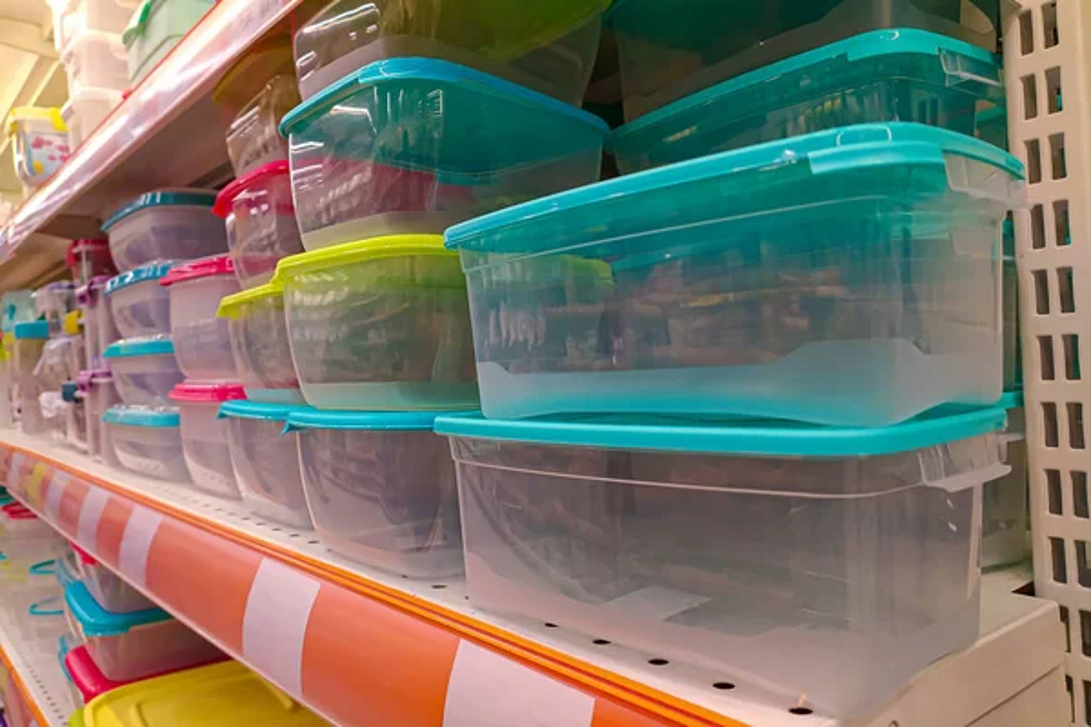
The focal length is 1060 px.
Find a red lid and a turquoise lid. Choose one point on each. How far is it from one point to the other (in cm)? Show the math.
Red lid: at (246, 184), depth ≈ 100.2 cm
Turquoise lid: at (731, 435), depth ≈ 53.2 cm
Gap in the image plane ≈ 42.9 cm
Depth gap = 100.2 - 53.2 = 47.0 cm
Total distance = sqrt(gap in the image plane^2 + depth gap^2) = sqrt(42.9^2 + 47.0^2) = 63.6 cm
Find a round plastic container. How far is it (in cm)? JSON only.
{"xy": [430, 149], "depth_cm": 77.4}
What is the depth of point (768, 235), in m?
0.567
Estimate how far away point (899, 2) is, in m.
0.662
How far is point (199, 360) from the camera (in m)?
1.213
